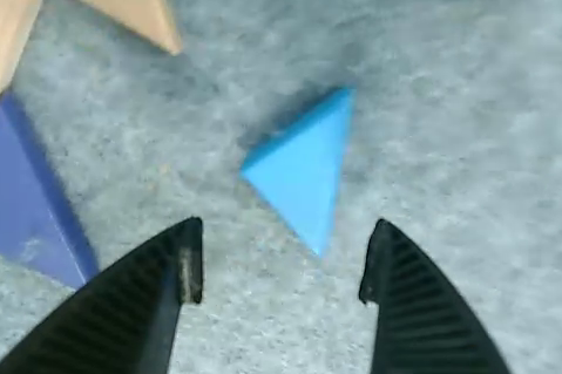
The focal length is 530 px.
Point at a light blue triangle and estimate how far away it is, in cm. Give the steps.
Position in the image: (304, 170)
Opposite edges: (246, 156), (340, 172)
Size in pixels = sqrt((340 - 246)**2 + (172 - 156)**2) = 95 px
True size ~ 2.4 cm
Depth = focal length * true size / size in pixels = 530 * 2.4 / 95 = 13.4 cm
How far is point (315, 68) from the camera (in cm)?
13.0
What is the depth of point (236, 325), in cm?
17.2
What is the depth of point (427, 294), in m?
0.096
